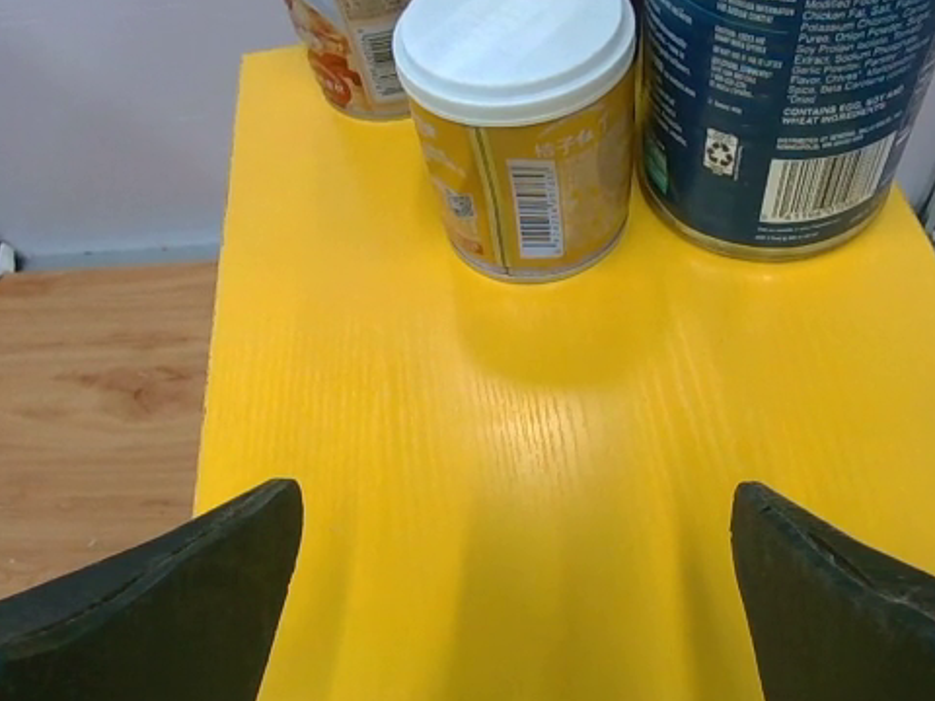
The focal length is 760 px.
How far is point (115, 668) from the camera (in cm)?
8.7
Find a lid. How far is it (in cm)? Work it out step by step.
Pixel: (515, 37)
Opposite edges: (394, 39), (634, 39)
Apparent span = 634 - 394 = 240 px
True span ≈ 6.4 cm
Distance from the camera = focal length × true span / apparent span = 760 × 6.4 / 240 = 20.3 cm
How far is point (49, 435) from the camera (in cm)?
66.1
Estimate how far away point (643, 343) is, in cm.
23.4
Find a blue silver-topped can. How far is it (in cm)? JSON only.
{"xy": [791, 47], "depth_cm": 18.0}
